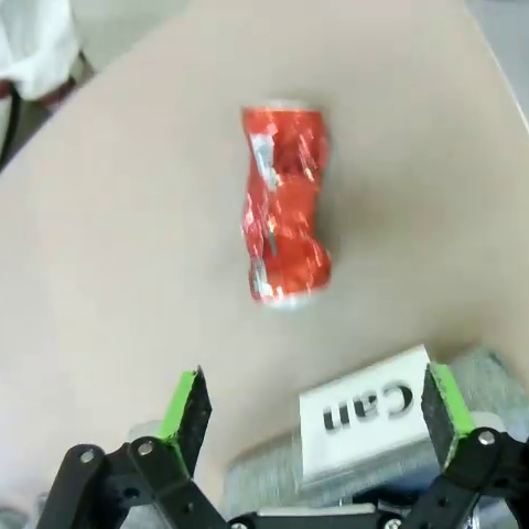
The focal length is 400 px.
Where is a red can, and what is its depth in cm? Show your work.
Location: (282, 205)
Endpoints: (283, 105), (288, 300)
Size in the image = √((288 − 283)² + (300 − 105)²) = 195 px
Real size ≈ 11.9 cm
Depth = focal length × real size / size in the image = 400 × 11.9 / 195 = 24.4 cm
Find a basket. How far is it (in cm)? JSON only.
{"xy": [395, 413], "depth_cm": 27.0}
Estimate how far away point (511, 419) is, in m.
0.229
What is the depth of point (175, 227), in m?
0.292
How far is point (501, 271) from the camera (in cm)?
27.9
